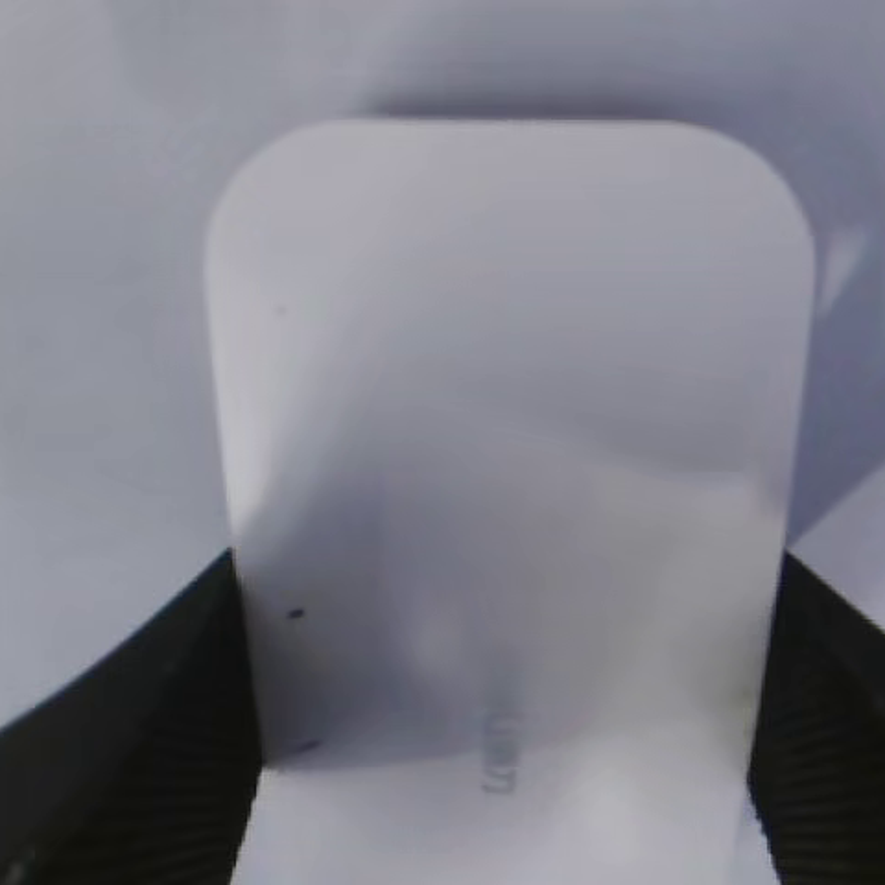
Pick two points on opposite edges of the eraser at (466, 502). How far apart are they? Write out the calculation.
Actual span ≈ 6.2 cm
Opposite edges: (227, 502), (786, 502)
Span in pixels = 786 - 227 = 559 px
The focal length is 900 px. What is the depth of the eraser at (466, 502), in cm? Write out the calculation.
Distance from the camera = focal length * actual span / span in pixels = 900 * 6.2 / 559 = 10.0 cm
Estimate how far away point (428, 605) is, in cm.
10.6
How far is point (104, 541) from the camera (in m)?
0.135
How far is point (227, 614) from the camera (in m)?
0.097
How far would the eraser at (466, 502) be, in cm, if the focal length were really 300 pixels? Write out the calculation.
Distance from the camera = focal length * actual span / span in pixels = 300 * 6.2 / 559 = 3.3 cm
